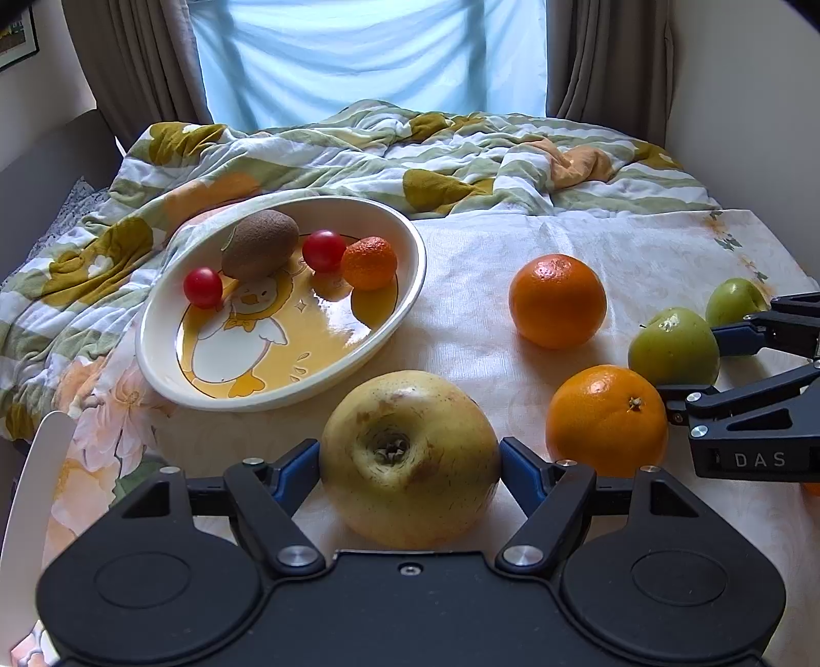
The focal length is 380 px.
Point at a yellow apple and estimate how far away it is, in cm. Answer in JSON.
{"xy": [410, 457], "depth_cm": 11.2}
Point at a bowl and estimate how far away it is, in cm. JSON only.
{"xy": [405, 308], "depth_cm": 18.6}
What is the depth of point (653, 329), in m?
0.16
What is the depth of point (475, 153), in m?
0.78
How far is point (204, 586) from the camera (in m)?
0.05
